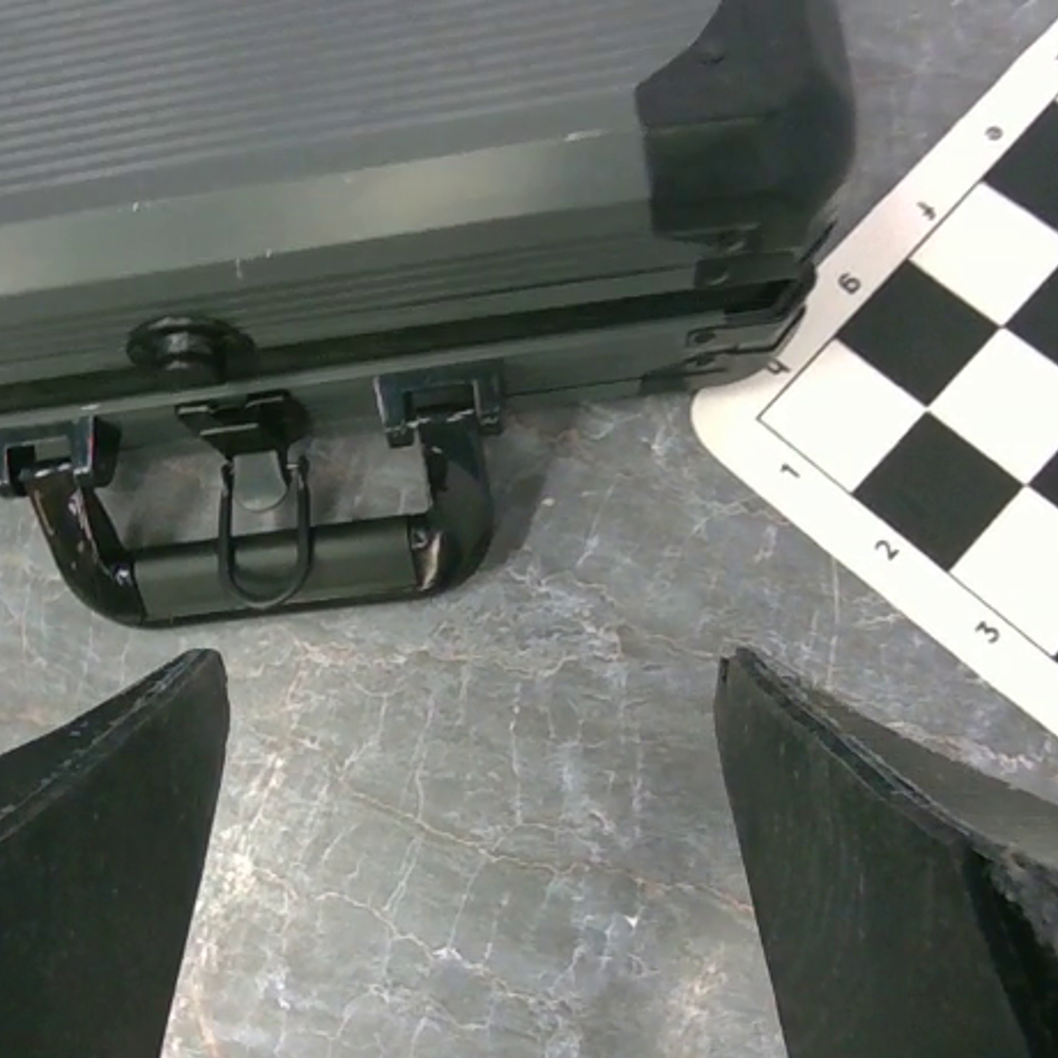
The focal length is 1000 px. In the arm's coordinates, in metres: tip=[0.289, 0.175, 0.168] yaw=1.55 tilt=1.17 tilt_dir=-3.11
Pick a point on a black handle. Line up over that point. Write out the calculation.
Black handle: pixel (401, 557)
Spot straight below the gripper: (543, 751)
Error right in the picture ≈ -0.040 m
Error up in the picture ≈ 0.056 m
Picture right, in the arm's axes = (cos(yaw), sin(yaw)) = (cos(1.55), sin(1.55)) = (0.021, 1.000)
Picture up, in the arm's axes = (-sin(yaw), cos(yaw)) = (-1.000, 0.021)
Move = error right · picture right + error up · picture up = -0.040 · (0.021, 1.000) + 0.056 · (-1.000, 0.021) = (-0.057, -0.039) m
Target = tip + move = (0.289, 0.175) + (-0.057, -0.039) = (0.232, 0.136) m
Length of the move = √((-0.057)² + (-0.039)²) = 0.069 m
Lined up before moving (within 0.02 m)? 0.069 ≥ 0.02, so no
